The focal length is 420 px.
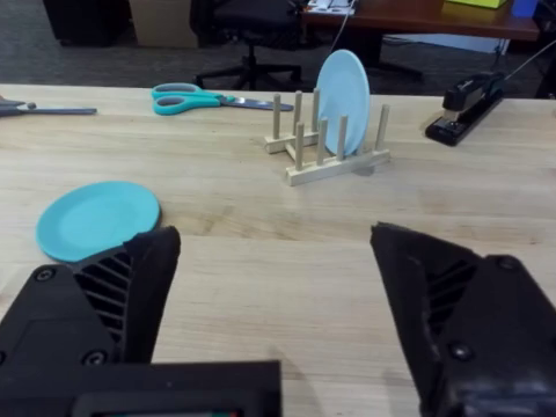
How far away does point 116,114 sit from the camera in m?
0.59

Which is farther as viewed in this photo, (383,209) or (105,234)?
(383,209)

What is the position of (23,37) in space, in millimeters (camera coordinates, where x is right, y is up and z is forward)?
(-2048, 1379, 3363)

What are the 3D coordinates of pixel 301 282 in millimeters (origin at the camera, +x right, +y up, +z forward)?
(20, -63, 365)

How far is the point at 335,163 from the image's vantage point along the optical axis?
0.47 meters

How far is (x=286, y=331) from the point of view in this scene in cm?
32.8

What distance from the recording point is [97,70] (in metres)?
2.88

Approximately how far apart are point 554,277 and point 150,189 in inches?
15.64

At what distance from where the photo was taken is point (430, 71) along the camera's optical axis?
110.06 inches

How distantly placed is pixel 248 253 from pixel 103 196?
173mm

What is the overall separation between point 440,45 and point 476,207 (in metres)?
3.14

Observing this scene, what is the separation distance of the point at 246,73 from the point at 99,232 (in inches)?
86.63

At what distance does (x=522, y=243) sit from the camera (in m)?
0.40

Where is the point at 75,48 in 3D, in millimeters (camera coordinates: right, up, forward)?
(-1547, 1230, 3205)

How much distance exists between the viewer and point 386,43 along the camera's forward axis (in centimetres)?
318.9

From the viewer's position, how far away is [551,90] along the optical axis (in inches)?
83.29

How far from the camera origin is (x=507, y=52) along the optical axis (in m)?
3.00

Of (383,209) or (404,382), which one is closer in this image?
(404,382)

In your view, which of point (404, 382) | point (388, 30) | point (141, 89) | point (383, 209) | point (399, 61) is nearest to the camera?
point (404, 382)

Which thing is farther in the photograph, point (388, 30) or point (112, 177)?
point (388, 30)

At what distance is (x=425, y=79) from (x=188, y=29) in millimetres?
1704

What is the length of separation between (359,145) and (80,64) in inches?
120.45

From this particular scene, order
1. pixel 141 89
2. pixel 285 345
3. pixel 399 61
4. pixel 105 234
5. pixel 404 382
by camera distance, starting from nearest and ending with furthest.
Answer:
pixel 404 382 < pixel 285 345 < pixel 105 234 < pixel 141 89 < pixel 399 61
